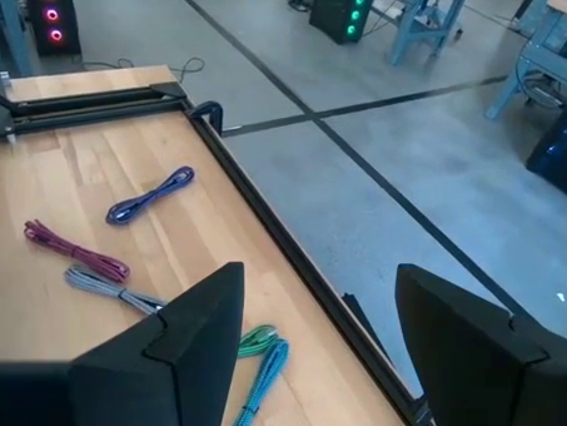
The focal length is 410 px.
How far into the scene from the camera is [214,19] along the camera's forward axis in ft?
10.913

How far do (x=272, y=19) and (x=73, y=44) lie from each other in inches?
68.81

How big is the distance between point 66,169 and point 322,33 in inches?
131.48

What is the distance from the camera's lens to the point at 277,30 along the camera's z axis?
133.88 inches

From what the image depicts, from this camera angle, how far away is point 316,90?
2792 mm

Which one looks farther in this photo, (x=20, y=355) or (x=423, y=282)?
(x=20, y=355)

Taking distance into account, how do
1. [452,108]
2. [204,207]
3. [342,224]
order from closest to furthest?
[204,207], [342,224], [452,108]

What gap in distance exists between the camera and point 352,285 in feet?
5.513

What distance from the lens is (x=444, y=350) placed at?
0.081m

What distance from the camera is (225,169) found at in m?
0.740

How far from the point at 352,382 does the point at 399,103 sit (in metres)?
2.698

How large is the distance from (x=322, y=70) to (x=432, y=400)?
3.153 meters

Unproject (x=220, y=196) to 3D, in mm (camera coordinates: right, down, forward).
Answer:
(-106, -29, 694)

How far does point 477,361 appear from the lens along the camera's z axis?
7.0 cm

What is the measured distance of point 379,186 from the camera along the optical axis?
7.168 feet

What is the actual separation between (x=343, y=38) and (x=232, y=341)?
3.697 metres

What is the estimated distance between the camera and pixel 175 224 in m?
0.631

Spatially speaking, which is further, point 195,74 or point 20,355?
point 195,74

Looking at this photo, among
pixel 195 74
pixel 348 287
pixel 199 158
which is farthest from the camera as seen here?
pixel 195 74

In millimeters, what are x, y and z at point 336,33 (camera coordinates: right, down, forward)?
(449, -1535, 3452)

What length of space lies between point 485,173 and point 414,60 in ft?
4.918

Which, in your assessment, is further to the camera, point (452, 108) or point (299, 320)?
point (452, 108)

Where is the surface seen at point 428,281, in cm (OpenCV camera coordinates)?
(3.3, 1.5, 9.2)
